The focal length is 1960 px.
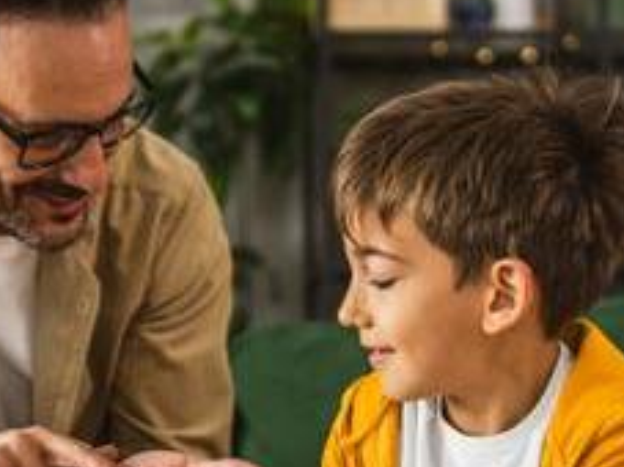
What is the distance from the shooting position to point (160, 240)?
6.62 ft

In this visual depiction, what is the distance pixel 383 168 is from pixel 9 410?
21.7 inches

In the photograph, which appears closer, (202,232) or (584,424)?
(584,424)

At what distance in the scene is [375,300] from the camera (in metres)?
1.63

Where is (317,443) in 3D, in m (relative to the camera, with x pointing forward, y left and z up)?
(2.80, -0.01, -0.30)

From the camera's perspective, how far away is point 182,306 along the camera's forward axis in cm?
203

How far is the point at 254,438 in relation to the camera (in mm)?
2825

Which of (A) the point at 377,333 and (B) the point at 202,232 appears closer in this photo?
(A) the point at 377,333

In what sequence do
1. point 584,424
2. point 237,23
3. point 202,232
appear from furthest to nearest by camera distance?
point 237,23, point 202,232, point 584,424

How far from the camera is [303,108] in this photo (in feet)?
15.1

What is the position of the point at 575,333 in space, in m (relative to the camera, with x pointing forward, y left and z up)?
(1.68, -0.23, -0.09)

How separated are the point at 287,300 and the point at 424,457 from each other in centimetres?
303

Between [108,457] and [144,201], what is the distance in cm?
53

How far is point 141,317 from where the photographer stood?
79.4 inches

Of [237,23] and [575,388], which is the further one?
[237,23]

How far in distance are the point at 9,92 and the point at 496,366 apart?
1.60ft

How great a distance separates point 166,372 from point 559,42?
2721mm

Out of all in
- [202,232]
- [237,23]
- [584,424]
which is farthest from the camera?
[237,23]

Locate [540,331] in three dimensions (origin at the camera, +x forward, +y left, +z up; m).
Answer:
(1.65, -0.19, -0.08)

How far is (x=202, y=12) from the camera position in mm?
4705

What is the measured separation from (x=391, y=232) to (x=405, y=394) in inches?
5.4

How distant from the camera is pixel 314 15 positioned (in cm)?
451

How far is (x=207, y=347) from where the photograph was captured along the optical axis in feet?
6.64
